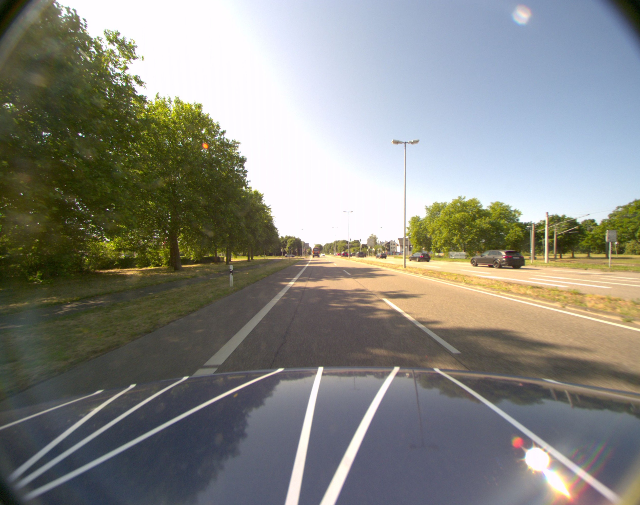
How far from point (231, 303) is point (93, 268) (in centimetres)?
2563

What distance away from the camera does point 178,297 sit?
29.4 ft

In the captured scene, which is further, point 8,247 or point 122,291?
point 8,247

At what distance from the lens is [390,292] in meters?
8.95

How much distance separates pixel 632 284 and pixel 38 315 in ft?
78.0

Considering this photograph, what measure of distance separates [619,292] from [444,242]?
48334mm

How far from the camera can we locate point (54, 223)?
29.3ft

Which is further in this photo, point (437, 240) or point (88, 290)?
point (437, 240)

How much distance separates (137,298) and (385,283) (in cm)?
1132

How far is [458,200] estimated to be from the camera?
50.7 metres

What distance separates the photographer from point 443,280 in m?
11.2

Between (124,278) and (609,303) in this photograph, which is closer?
(609,303)

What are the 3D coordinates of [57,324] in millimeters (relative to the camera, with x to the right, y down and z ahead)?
(-6788, 1788, 5789)

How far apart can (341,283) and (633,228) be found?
4075 centimetres

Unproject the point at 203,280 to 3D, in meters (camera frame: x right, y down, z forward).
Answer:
(-8.03, 1.78, 15.35)

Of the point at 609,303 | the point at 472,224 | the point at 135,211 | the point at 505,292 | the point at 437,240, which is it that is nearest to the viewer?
the point at 609,303

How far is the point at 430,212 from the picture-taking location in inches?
2569

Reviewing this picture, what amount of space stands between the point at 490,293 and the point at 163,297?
1248cm

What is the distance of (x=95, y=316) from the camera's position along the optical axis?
6.48 meters

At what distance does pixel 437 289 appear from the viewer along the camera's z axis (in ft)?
30.6

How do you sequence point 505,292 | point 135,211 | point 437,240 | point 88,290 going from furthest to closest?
1. point 437,240
2. point 88,290
3. point 135,211
4. point 505,292

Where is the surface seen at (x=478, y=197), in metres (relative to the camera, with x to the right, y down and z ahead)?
(34.47, -12.72, 49.39)

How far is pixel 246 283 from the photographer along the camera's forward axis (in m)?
12.5
